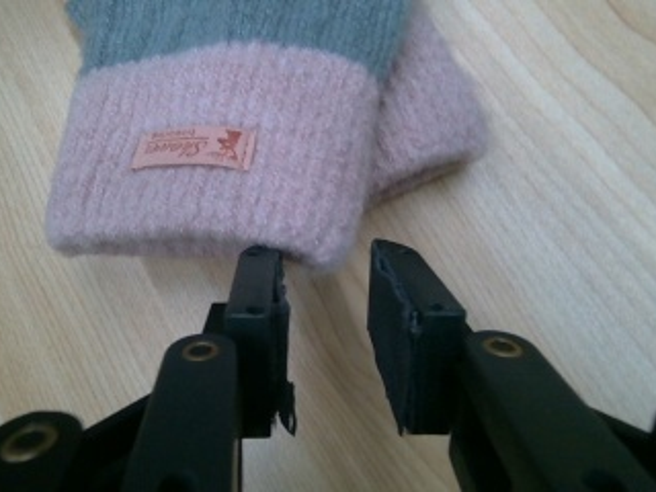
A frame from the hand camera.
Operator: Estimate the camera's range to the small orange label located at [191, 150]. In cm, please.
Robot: The small orange label located at [191, 150] sits about 10.6 centimetres away.
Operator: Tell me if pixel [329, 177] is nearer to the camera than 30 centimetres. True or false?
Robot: True
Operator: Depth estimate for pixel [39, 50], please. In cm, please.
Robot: It's 14.9 centimetres away.
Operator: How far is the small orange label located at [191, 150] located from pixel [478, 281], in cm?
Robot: About 8.6 centimetres, straight-line.
